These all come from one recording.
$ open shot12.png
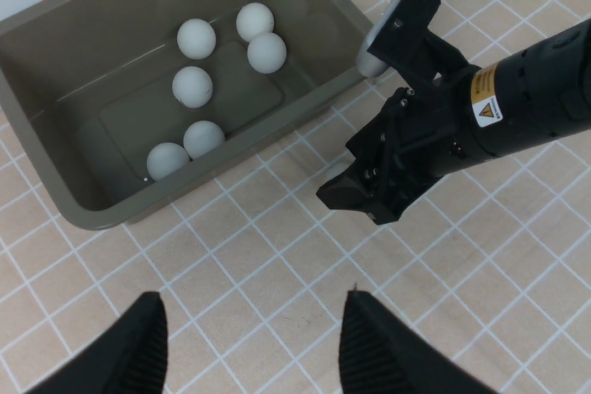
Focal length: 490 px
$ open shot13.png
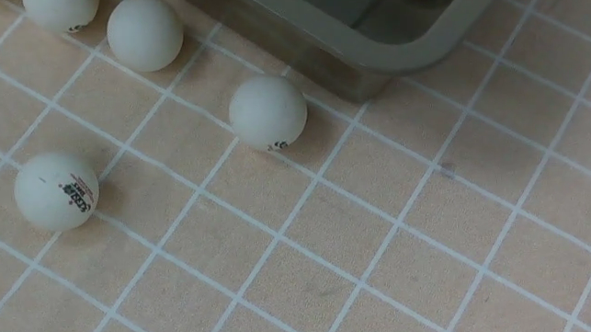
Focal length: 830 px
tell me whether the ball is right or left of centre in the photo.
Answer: left
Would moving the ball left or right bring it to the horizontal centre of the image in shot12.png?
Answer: right
